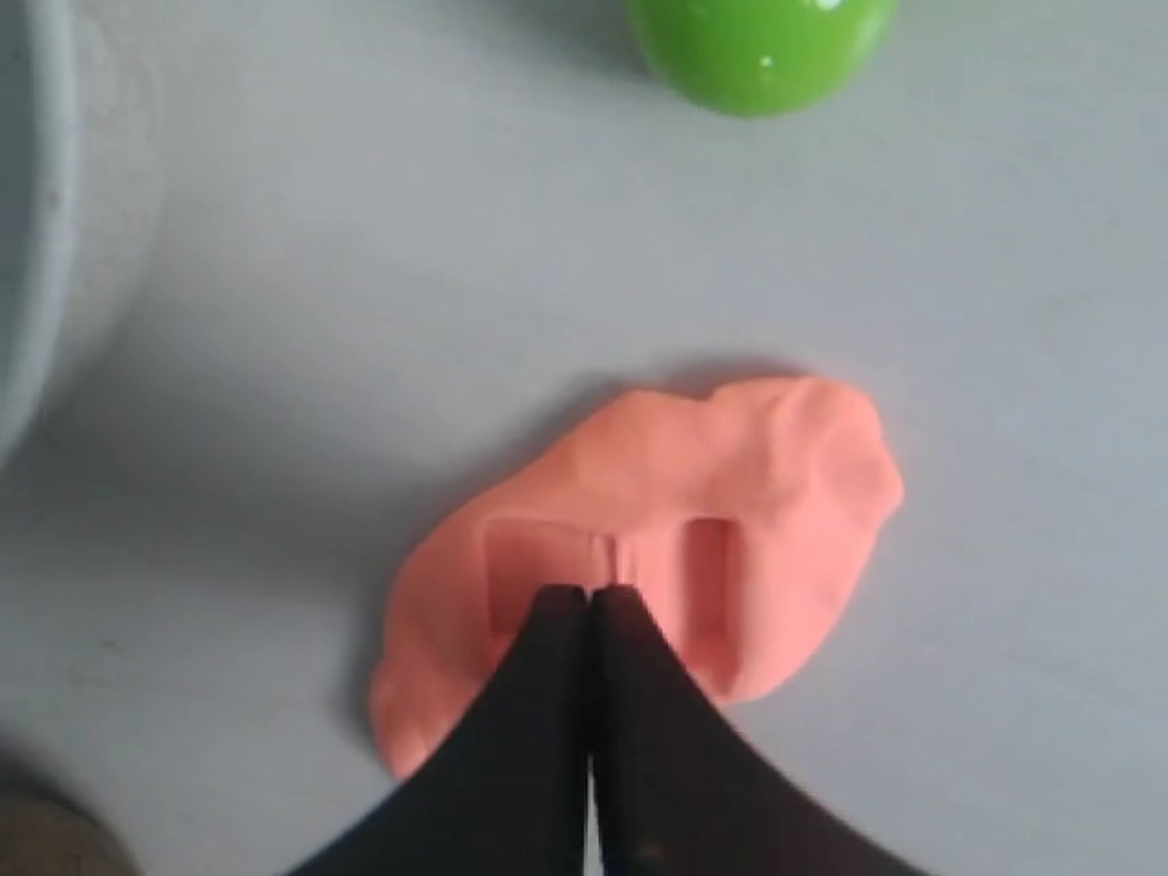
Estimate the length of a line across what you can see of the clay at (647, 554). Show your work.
True size ≈ 7.9 cm
Edges: (388, 613), (900, 498)
Apparent size = √((900 − 388)² + (613 − 498)²) = 525 px
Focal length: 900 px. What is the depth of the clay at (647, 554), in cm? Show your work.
Depth = focal length × true size ÷ apparent size = 900 × 7.9 ÷ 525 = 13.5 cm
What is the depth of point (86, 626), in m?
0.153
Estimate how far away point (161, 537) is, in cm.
14.8
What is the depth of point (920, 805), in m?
0.140
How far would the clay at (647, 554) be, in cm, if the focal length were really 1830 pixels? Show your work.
Depth = focal length × true size ÷ apparent size = 1830 × 7.9 ÷ 525 = 27.5 cm
